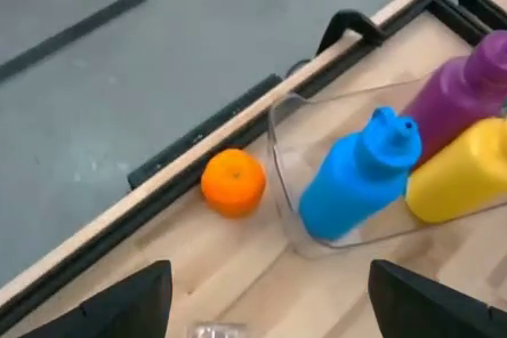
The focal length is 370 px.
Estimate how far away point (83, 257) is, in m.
0.408
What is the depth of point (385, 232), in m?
0.452
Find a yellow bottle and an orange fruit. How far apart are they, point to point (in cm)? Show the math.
Yellow bottle: at (484, 166), depth ≈ 33.2 cm
Orange fruit: at (233, 176), depth ≈ 40.1 cm
Difference across the image ≈ 22.9 cm
Depth difference = 40.1 - 33.2 = 6.9 cm
Distance = √(difference across the image² + depth difference²) = √(22.9² + 6.9²) = 23.9 cm
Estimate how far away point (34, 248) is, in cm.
126.0
